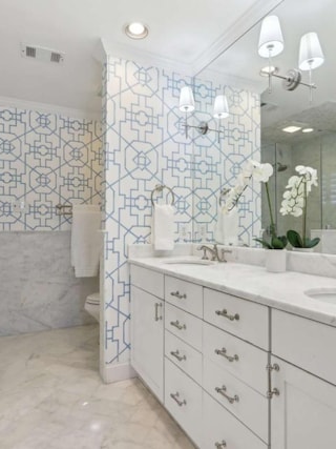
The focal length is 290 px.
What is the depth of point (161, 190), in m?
2.219
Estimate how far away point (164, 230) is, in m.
2.148
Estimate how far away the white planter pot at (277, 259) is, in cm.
147.3
